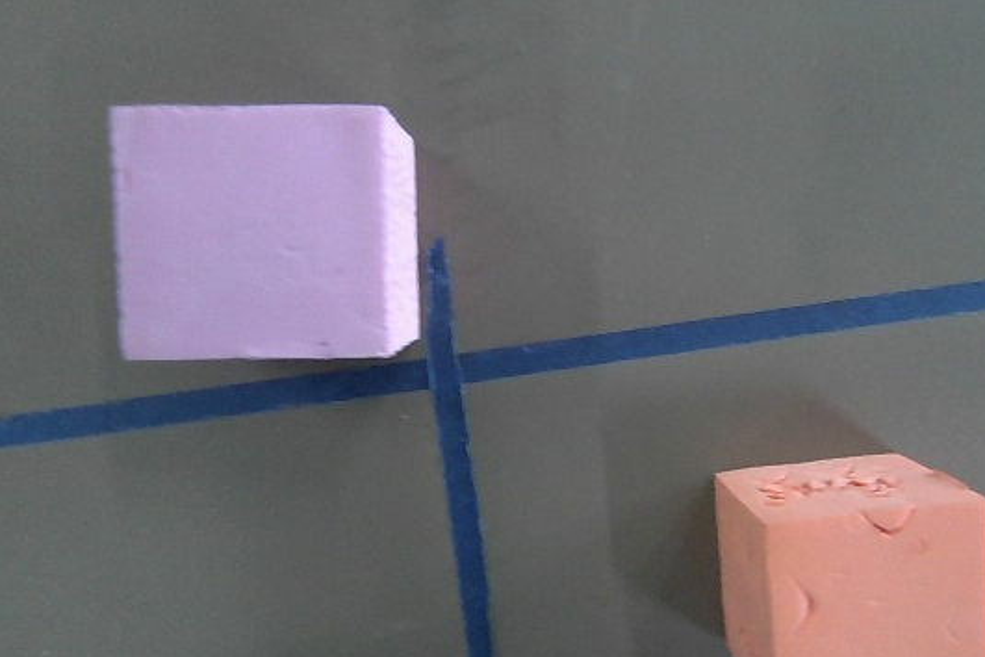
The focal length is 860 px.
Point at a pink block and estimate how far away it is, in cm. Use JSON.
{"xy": [268, 245], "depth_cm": 20.2}
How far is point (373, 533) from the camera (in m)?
0.272
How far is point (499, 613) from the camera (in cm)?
27.9
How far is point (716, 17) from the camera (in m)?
0.263
